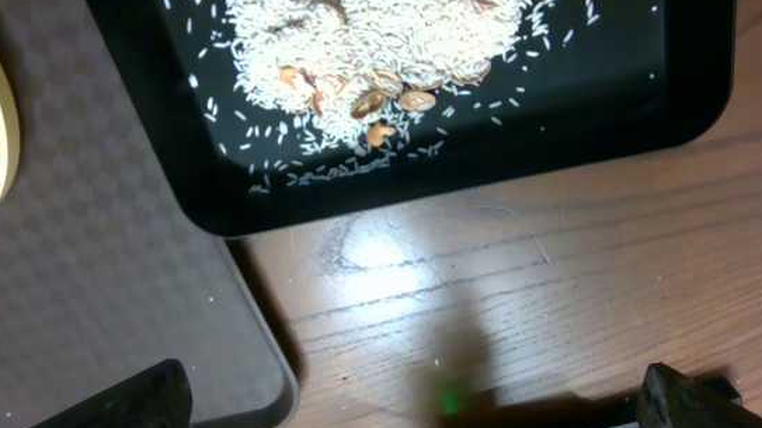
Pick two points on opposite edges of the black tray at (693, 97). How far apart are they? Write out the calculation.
Real size ≈ 27.9 cm
Opposite edges: (136, 110), (722, 110)
Apparent size = 722 - 136 = 586 px
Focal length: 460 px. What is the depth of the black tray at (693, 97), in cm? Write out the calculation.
Distance = focal length * real size / apparent size = 460 * 27.9 / 586 = 21.9 cm
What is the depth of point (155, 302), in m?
0.308
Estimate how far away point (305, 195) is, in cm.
26.3
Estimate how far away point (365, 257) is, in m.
0.290
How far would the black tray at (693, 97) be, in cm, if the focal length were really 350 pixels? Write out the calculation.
Distance = focal length * real size / apparent size = 350 * 27.9 / 586 = 16.7 cm
